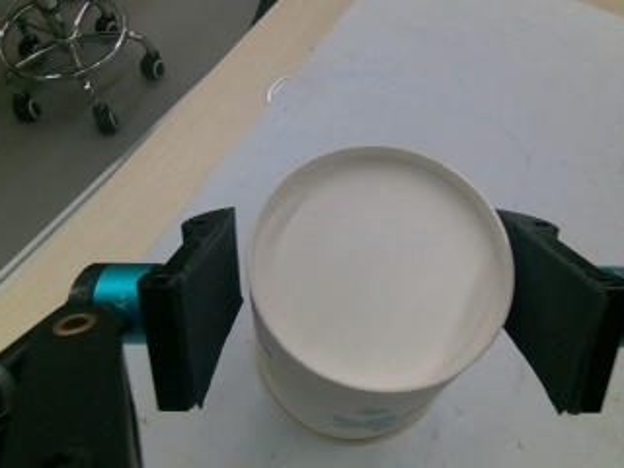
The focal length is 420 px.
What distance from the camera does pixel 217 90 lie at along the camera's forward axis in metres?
0.362

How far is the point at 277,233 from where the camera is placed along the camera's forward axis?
0.089 meters

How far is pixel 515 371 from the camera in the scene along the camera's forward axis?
0.828ft

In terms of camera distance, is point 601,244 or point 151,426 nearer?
point 151,426

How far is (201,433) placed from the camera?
23.4 cm

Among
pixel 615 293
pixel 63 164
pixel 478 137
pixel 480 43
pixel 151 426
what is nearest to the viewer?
pixel 615 293

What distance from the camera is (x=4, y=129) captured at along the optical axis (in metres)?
1.122

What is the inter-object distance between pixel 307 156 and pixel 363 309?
0.245 meters

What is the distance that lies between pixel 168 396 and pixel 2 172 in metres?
1.250

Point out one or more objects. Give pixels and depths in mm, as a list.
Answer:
- top cup (379,293): 84 mm

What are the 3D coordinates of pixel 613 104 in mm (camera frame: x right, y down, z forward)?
(252, -109, 343)

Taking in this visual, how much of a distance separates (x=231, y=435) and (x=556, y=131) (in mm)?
323

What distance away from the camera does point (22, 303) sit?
28.2 centimetres

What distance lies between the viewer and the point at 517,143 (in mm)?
325

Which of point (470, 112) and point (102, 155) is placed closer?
point (470, 112)

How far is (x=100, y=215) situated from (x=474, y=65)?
0.326m

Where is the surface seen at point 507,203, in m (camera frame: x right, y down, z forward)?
(0.143, -0.022, 0.302)

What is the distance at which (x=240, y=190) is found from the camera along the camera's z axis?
305mm
